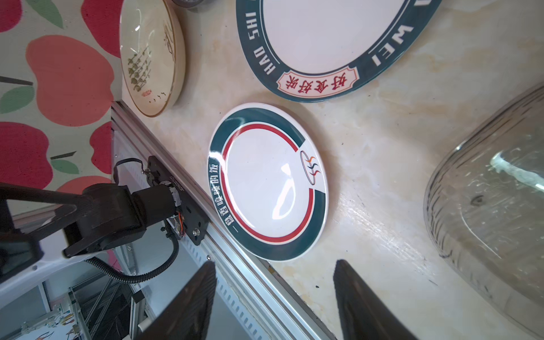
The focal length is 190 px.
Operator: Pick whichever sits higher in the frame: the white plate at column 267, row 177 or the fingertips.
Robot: the white plate at column 267, row 177
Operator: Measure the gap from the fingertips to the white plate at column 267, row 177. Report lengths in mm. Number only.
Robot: 151
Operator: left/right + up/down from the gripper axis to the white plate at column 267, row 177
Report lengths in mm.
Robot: left: 7 / down: 38
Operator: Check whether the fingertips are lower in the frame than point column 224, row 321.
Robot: no
